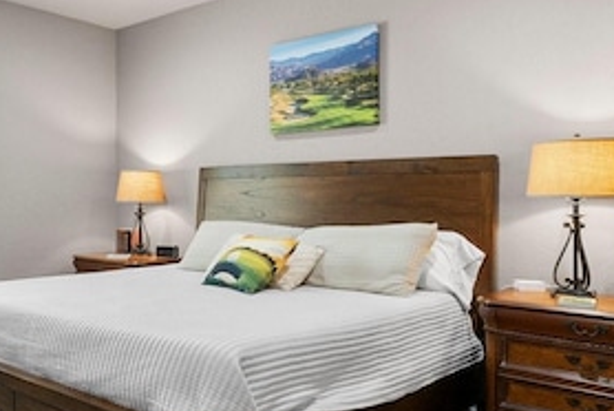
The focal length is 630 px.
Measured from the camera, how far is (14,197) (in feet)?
14.3

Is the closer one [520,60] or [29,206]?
[520,60]

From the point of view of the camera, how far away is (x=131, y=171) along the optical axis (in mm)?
5034

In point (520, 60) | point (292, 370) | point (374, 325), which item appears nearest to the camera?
point (292, 370)

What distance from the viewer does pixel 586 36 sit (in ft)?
11.3

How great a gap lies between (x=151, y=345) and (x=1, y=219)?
290 centimetres

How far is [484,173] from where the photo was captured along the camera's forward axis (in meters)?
3.65

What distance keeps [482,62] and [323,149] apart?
1.04 m

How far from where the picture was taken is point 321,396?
7.24 ft

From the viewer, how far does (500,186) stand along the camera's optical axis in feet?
12.0

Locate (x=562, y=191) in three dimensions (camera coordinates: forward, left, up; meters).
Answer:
(2.93, -0.98, 0.06)

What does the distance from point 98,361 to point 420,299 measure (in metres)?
1.60

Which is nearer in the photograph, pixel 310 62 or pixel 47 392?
pixel 47 392

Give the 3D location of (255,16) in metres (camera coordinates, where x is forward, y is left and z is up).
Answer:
(4.47, 0.39, 1.32)

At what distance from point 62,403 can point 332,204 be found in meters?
2.32

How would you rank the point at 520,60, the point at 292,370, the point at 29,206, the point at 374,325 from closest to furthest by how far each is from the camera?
the point at 292,370 → the point at 374,325 → the point at 520,60 → the point at 29,206

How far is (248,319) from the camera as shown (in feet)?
7.79

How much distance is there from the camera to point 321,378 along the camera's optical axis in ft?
7.27

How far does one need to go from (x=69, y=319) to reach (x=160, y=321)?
342mm

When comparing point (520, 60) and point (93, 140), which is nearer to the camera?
point (520, 60)

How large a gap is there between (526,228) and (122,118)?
3.21m

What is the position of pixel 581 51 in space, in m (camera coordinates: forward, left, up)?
(3.44, -1.24, 0.73)

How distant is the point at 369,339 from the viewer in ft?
8.28
